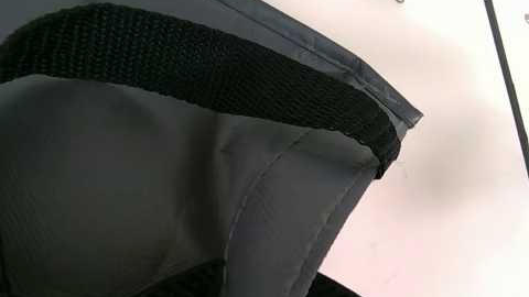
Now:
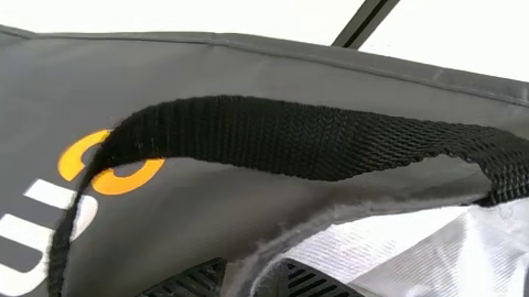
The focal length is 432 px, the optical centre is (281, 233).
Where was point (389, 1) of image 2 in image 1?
out of view
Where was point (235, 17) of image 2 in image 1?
out of view
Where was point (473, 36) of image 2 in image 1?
out of view
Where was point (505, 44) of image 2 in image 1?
out of view
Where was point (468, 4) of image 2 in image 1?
out of view
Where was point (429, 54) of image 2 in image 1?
out of view
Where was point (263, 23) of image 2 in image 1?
out of view
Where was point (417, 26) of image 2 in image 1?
out of view
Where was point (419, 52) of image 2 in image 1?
out of view
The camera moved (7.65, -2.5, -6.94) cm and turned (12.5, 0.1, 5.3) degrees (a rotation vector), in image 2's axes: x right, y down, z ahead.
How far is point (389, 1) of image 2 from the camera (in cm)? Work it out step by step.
In image 1: out of view, so can't triangulate
Depth ≈ 42.1 cm
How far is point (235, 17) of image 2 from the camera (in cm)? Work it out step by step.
In image 1: out of view, so can't triangulate
Depth ≈ 37.7 cm
